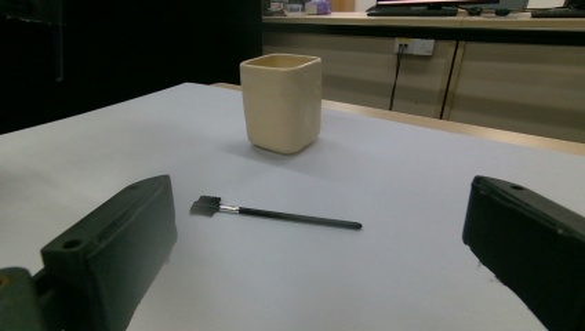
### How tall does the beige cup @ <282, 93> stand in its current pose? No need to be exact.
The beige cup @ <282, 93> rises 11 cm from the tabletop.

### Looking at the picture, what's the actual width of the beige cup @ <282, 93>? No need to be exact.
Side to side, the width of the beige cup @ <282, 93> is about 10 cm.

